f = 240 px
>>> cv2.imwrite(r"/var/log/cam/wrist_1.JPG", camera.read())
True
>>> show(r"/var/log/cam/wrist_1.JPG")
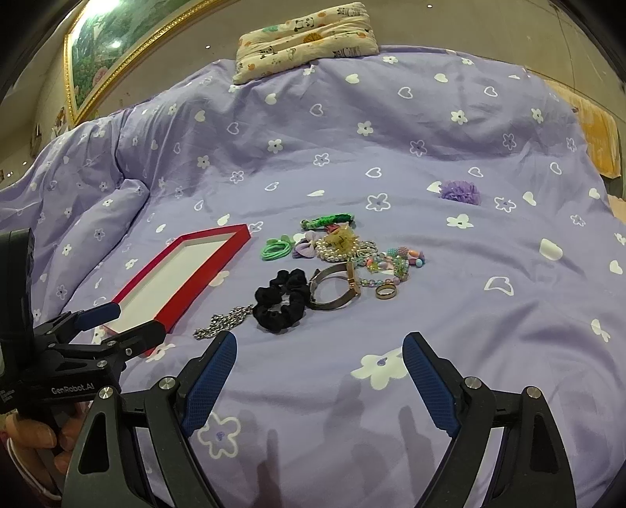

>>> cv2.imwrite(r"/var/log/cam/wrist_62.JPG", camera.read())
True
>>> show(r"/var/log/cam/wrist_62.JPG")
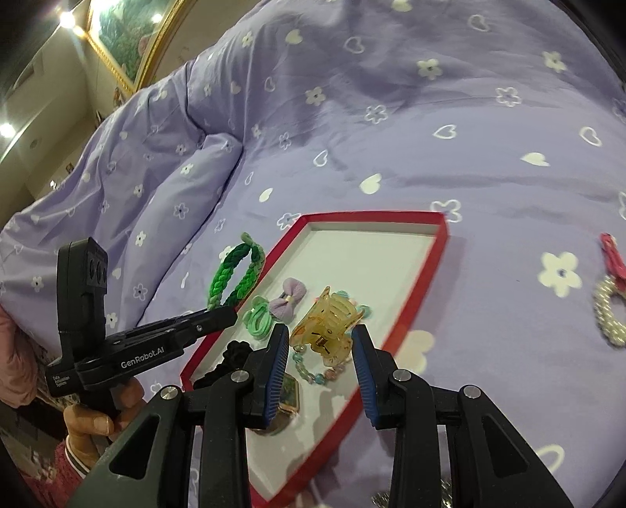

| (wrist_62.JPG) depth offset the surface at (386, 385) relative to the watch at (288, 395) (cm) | -10.0 |
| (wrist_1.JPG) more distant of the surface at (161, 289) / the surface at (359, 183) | surface at (359, 183) |
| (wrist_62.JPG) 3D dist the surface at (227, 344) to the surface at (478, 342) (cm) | 26.6 |
